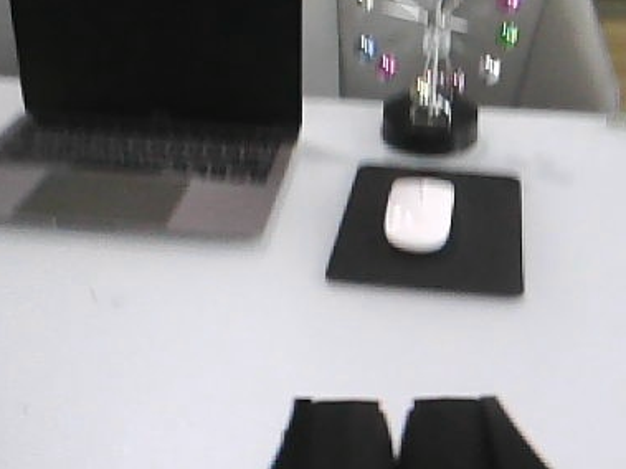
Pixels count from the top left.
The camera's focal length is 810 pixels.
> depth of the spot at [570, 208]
74.4 cm
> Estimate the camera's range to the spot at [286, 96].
84.9 cm
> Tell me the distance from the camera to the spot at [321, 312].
63.2 cm
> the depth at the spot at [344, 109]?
92.3 cm
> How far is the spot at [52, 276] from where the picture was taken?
67.6 cm
